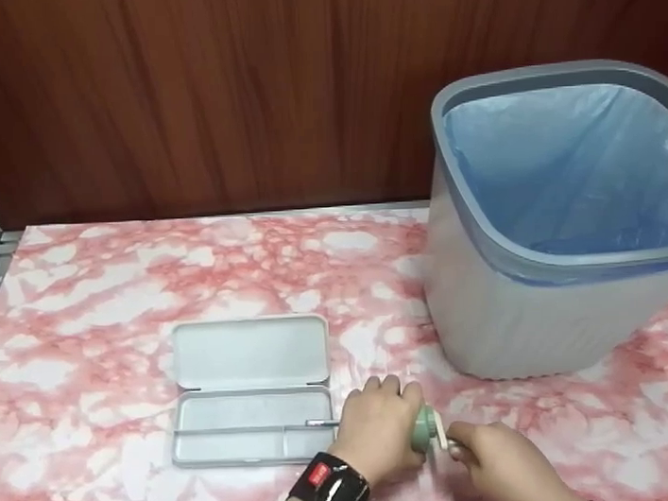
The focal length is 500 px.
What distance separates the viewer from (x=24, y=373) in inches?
26.05

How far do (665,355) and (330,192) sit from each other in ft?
1.674

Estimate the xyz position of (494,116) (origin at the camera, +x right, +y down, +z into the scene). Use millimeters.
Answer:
(170, -143, 558)

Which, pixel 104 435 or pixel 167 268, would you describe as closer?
pixel 104 435

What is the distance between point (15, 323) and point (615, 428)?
822 mm

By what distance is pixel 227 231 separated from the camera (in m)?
0.812

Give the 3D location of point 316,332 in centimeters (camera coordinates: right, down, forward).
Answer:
(-2.3, 10.5, 64.3)

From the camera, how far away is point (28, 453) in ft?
1.959

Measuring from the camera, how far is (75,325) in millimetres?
709

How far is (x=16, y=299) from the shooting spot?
737mm

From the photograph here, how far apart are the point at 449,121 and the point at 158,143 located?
43.3 cm

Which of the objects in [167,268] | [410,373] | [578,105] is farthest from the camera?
[167,268]

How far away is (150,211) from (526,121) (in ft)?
1.983

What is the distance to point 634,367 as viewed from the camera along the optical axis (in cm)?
67.6

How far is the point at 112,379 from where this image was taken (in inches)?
25.95

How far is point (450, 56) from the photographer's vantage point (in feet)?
2.203

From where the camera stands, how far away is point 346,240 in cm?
80.1

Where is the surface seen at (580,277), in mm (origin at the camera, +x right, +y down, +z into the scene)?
(201, 22, 440)

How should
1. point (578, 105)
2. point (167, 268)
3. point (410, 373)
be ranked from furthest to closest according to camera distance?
1. point (167, 268)
2. point (410, 373)
3. point (578, 105)

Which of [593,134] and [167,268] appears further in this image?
[167,268]

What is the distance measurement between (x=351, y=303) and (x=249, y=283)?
15.8cm

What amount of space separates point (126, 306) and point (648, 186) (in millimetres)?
675

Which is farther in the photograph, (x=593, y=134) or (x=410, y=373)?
(x=410, y=373)
